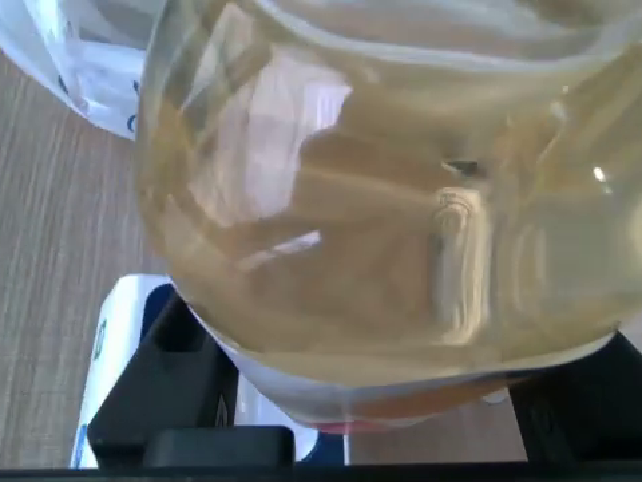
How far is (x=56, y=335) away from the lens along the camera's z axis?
21.7 cm

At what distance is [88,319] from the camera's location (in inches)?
8.92

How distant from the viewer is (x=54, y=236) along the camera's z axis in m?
0.236

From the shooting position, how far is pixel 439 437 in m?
0.290

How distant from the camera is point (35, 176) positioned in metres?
0.244

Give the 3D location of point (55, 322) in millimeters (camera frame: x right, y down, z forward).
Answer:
(-133, 41, 219)

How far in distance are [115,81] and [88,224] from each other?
80 mm

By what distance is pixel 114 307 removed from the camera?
0.646 feet

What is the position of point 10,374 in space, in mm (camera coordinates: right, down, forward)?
(-143, 61, 201)

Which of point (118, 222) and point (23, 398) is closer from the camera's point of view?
point (23, 398)

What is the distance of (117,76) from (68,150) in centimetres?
6.5

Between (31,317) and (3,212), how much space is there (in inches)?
2.35

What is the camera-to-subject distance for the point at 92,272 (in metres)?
0.237

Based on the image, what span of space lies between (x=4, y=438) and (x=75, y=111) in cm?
17.1

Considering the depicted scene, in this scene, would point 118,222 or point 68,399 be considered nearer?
point 68,399

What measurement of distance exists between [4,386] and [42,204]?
0.096m

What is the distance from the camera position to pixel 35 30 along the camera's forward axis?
0.235m

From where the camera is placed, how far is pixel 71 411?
20.6cm

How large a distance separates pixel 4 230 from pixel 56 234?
2.3 centimetres

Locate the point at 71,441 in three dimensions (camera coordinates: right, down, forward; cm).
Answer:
(-11.5, 9.2, 20.1)
